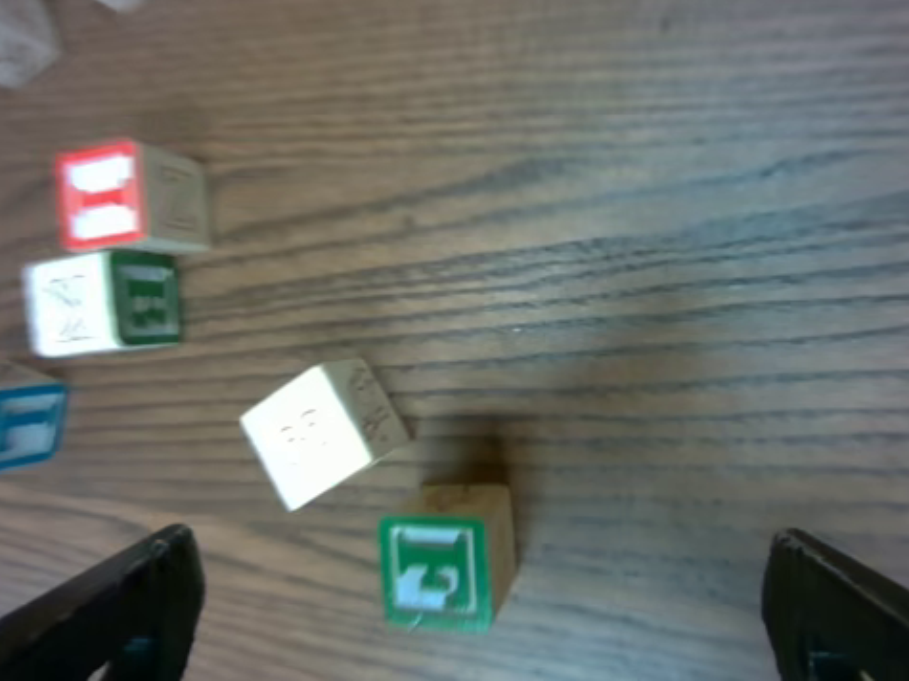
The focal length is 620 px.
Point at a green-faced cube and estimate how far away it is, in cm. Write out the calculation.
Position in the image: (104, 301)
Edge pixels: (98, 253), (109, 350)
Size in pixels = √((109 − 98)² + (350 − 253)²) = 98 px
Actual size ≈ 2.9 cm
Distance from the camera = focal length × actual size ÷ size in pixels = 620 × 2.9 ÷ 98 = 18.3 cm
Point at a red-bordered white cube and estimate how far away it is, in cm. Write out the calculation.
Position in the image: (133, 190)
Edge pixels: (133, 140), (133, 247)
Size in pixels = 247 − 140 = 107 px
Actual size ≈ 3.1 cm
Distance from the camera = focal length × actual size ÷ size in pixels = 620 × 3.1 ÷ 107 = 18.0 cm
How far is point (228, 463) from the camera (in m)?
0.21
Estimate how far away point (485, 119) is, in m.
0.18
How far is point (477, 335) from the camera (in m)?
0.18
